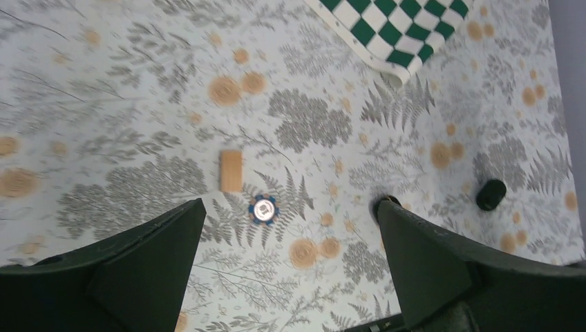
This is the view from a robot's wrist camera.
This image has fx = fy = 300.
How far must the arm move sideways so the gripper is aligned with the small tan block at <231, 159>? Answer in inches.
Left 3.0 in.

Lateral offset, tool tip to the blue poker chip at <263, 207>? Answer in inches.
Left 1.5 in.

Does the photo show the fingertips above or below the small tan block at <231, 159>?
Below.

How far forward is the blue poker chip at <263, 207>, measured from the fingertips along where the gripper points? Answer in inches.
5.0 in.

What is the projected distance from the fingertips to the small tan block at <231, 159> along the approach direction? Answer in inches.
6.4 in.

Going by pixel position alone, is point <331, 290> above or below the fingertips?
Below.

